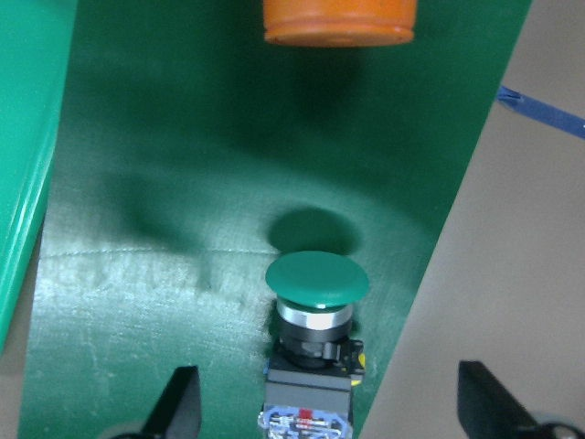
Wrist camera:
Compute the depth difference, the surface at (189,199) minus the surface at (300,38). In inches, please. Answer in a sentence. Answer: In this image, the surface at (189,199) is behind the surface at (300,38) by roughly 1.6 inches.
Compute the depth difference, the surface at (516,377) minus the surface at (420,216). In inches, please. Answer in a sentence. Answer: In this image, the surface at (516,377) is behind the surface at (420,216) by roughly 4.6 inches.
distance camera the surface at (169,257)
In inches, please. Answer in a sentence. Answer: The distance between the lens and the surface at (169,257) is 6.5 inches.
